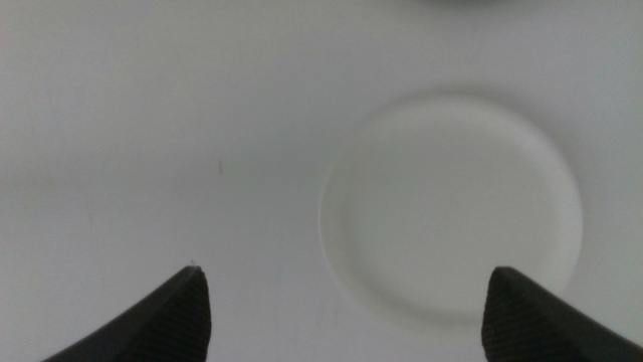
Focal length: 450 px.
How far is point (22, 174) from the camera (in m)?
0.383
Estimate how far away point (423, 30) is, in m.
0.371
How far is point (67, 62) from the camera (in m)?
0.400
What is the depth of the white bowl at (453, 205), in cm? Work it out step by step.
Physical span: about 18.7 cm
Edge pixels: (330, 172), (578, 255)
Apparent span = sqrt((578 - 330)^2 + (255 - 172)^2) = 262 px
Distance from the camera = focal length * physical span / apparent span = 450 * 18.7 / 262 = 32.1 cm
